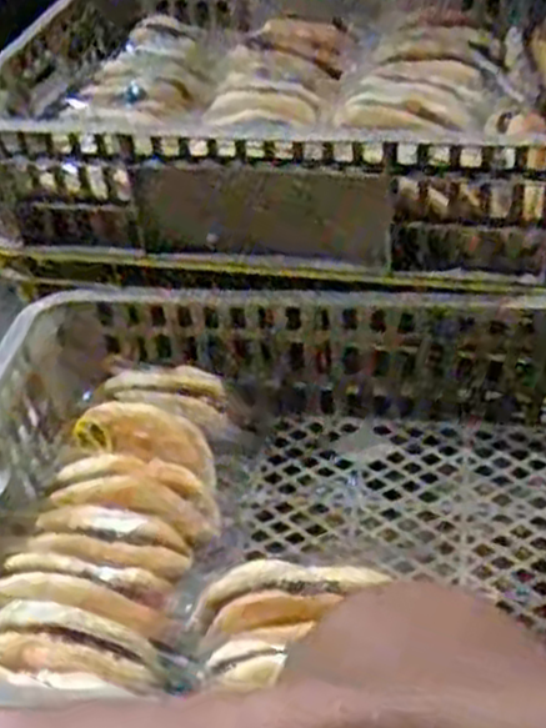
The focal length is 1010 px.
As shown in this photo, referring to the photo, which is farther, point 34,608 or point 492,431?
point 492,431

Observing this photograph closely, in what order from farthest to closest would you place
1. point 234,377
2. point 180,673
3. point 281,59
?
point 281,59, point 234,377, point 180,673

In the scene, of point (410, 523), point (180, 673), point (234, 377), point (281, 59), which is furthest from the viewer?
point (281, 59)

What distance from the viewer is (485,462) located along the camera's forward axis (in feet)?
2.97

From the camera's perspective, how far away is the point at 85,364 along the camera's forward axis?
0.91m

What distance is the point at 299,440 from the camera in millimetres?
943

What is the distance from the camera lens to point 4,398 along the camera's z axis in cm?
87.6

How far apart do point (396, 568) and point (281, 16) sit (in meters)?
0.65

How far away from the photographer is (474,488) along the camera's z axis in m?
0.88

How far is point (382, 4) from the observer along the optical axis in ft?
3.74

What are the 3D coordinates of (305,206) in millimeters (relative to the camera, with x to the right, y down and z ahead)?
(28, -138, 893)

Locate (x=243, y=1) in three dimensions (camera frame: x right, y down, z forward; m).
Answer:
(-0.035, -0.418, 1.180)

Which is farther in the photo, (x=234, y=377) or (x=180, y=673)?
(x=234, y=377)

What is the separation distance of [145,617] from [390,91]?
0.55 meters

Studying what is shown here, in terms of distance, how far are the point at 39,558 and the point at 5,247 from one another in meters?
0.37

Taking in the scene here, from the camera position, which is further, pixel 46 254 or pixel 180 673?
pixel 46 254

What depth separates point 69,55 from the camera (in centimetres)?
111.0

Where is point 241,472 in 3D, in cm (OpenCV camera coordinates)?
(-2.8, 9.9, 90.9)

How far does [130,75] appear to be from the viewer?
1107 mm

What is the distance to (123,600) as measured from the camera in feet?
2.43

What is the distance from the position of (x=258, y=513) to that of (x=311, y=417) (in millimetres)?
122

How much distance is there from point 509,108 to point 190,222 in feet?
1.10

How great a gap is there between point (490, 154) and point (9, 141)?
0.43m
